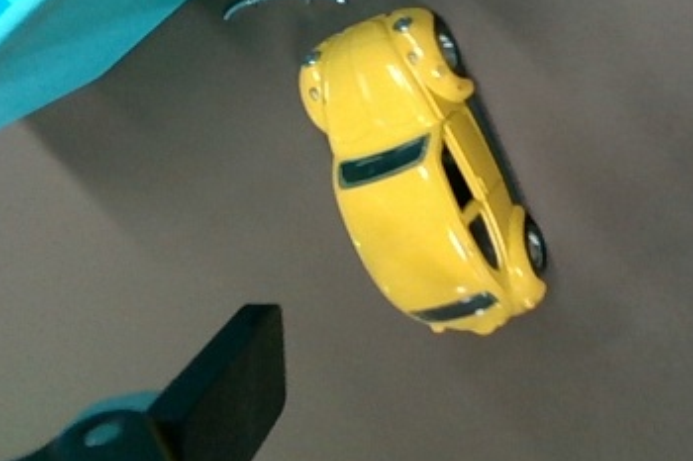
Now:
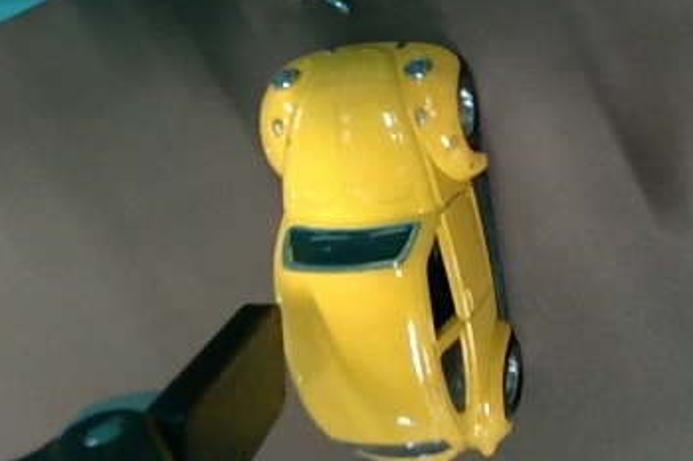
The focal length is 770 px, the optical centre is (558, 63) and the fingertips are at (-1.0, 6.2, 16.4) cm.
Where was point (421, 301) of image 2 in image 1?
[443, 187]
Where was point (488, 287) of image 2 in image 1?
[497, 179]
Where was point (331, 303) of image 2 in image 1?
[378, 205]
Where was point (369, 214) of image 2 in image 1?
[392, 137]
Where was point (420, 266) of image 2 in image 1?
[436, 162]
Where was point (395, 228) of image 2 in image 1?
[412, 141]
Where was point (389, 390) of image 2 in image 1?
[436, 263]
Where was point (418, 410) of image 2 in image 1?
[464, 275]
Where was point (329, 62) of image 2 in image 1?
[339, 38]
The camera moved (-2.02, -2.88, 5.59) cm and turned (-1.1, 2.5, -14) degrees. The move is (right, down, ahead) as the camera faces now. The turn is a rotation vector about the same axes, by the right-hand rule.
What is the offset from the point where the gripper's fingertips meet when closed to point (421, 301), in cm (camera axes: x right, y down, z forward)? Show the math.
Match in image 1: (443, 187)
Lens distortion: small
With the camera's turn undone = (443, 187) rotated by (1.1, -2.5, 14) degrees = (384, 137)
Parallax in y = 137 - 301 = -164 px
Pixels from centre = 137 - 63 = 74 px
Depth = (focal length * move down - pixels from centre * move ahead) / parallax = (770 * (-2.88) - 74 * 5.59) / (-164) = (-2217.6 - 413.66) / (-164) = -2631.26 / (-164) = 16.0 cm
Right of the camera = (x - centre x) * depth / focal length = (421 - 558) * 16.0 / 770 = -2.8 cm
Down from the camera = (y - centre y) * depth / focal length = (301 - 63) * 16.0 / 770 = 4.9 cm
Offset = (right, down, depth) - fingertips = (-2.8, 4.9, 16.0) - (-1.0, 6.2, 16.4) = (-1.8, -1.3, -0.4) cm
Would the fingertips close on that exact spot? maybe
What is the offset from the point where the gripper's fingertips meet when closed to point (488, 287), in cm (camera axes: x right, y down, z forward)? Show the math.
Match in image 1: (497, 179)
Lens distortion: small
With the camera's turn undone = (497, 179) rotated by (1.1, -2.5, 14) degrees = (439, 142)
Parallax in y = 142 - 287 = -145 px
Pixels from centre = 142 - 63 = 79 px
Depth = (focal length * move down - pixels from centre * move ahead) / parallax = (770 * (-2.88) - 79 * 5.59) / (-145) = (-2217.6 - 441.61) / (-145) = -2659.21 / (-145) = 18.3 cm
Right of the camera = (x - centre x) * depth / focal length = (488 - 558) * 18.3 / 770 = -1.7 cm
Down from the camera = (y - centre y) * depth / focal length = (287 - 63) * 18.3 / 770 = 5.3 cm
Offset = (right, down, depth) - fingertips = (-1.7, 5.3, 18.3) - (-1.0, 6.2, 16.4) = (-0.7, -0.9, 1.9) cm
Would the fingertips close on that exact spot? no
